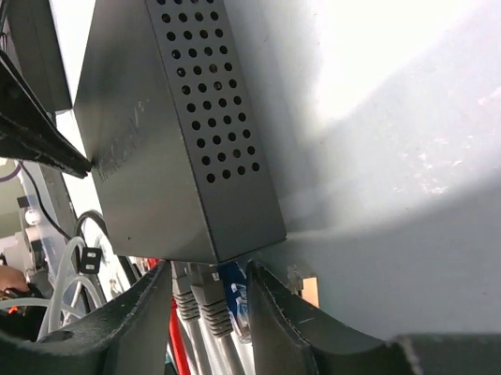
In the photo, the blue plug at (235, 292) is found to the right of the gripper.
